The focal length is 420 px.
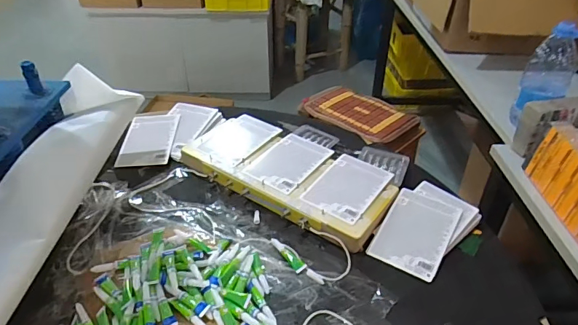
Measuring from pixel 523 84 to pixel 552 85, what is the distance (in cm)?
6.5

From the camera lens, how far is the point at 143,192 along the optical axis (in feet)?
2.71

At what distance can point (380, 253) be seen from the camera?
0.72 m

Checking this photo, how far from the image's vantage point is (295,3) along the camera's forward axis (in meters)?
2.73

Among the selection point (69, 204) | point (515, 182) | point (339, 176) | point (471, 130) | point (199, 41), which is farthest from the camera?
point (199, 41)

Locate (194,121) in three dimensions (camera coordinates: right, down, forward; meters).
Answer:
(-0.218, -0.095, 0.979)

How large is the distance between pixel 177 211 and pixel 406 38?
2064mm

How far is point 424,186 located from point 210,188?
1.378ft

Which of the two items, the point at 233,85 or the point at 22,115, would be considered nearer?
the point at 22,115

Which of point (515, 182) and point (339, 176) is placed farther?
point (515, 182)

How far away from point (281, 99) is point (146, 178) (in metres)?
1.90

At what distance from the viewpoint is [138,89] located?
2.70 meters

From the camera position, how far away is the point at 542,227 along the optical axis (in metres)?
0.80

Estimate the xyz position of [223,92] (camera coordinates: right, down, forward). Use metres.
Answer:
(-0.408, -0.440, 2.652)

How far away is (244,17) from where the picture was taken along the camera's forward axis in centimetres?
238.4

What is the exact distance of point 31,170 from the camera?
58.2 cm

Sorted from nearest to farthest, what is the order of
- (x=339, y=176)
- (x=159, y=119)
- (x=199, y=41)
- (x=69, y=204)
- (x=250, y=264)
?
(x=69, y=204) → (x=250, y=264) → (x=339, y=176) → (x=159, y=119) → (x=199, y=41)

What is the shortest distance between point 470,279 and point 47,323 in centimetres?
63.9

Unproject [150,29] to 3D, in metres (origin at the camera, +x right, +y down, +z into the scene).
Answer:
(-0.839, -0.803, 2.560)

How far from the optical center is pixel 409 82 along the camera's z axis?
100.77 inches

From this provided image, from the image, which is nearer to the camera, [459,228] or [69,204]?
[69,204]

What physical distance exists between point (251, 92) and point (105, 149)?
1.97 m

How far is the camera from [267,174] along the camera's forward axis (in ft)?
2.70
